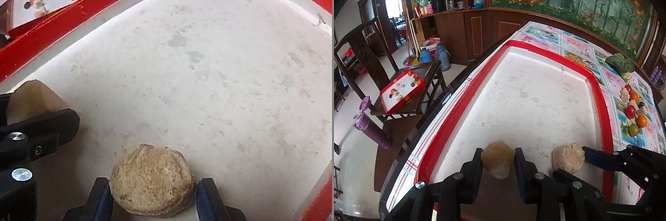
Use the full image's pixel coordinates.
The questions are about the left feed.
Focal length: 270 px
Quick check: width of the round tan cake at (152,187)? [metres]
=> Something like 0.035 m.
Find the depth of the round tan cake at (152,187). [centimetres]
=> It's roughly 10.6 cm from the lens.
